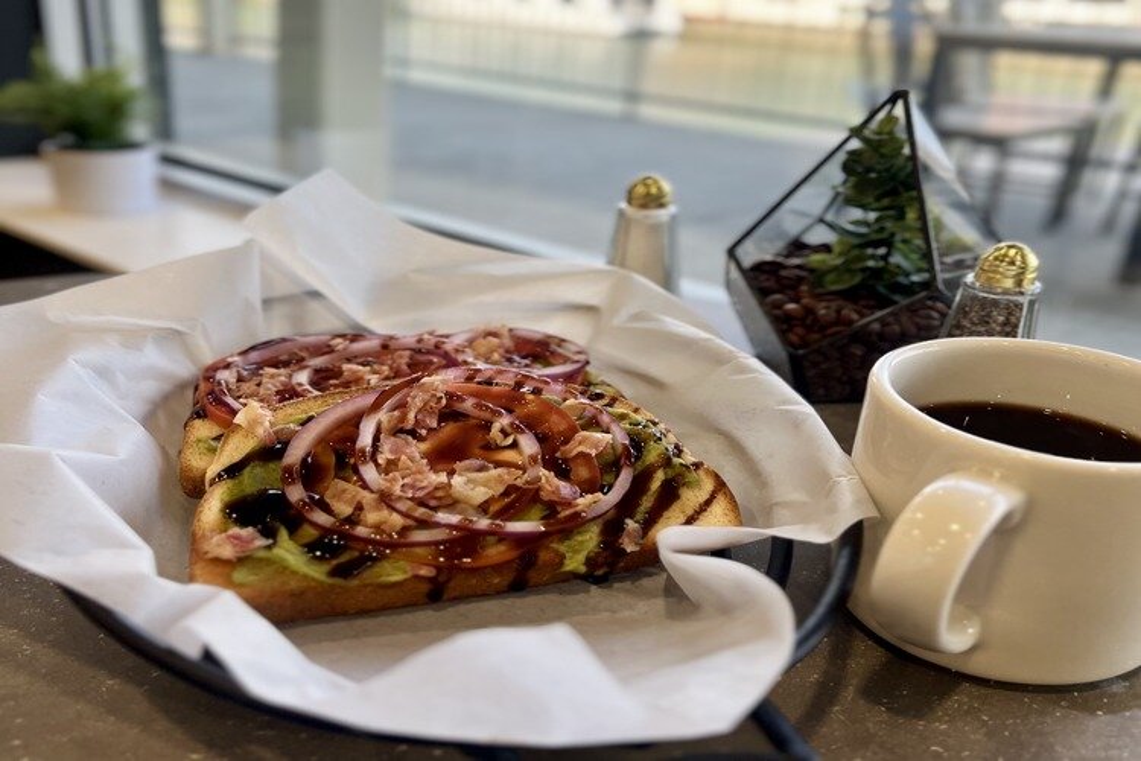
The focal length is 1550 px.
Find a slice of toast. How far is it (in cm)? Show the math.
Pixel: (405, 583)
Opposite edges: (190, 556), (734, 506)
Size in the image = √((734 - 190)² + (556 - 506)²) = 546 px
Physical size ≈ 13.9 cm
Depth = focal length × physical size / size in the image = 1550 × 13.9 / 546 = 39.5 cm
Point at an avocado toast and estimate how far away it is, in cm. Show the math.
Pixel: (441, 495)
Opposite edges: (195, 518), (706, 468)
Size in the image = √((706 - 195)² + (518 - 468)²) = 513 px
Physical size ≈ 13.4 cm
Depth = focal length × physical size / size in the image = 1550 × 13.4 / 513 = 40.5 cm
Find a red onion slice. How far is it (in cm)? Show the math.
Pixel: (318, 503)
Opposite edges: (301, 426), (391, 545)
Size in the image = √((391 - 301)² + (545 - 426)²) = 149 px
Physical size ≈ 3.9 cm
Depth = focal length × physical size / size in the image = 1550 × 3.9 / 149 = 40.6 cm
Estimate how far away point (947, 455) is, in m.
0.364
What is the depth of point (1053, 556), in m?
0.358
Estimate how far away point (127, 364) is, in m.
0.463
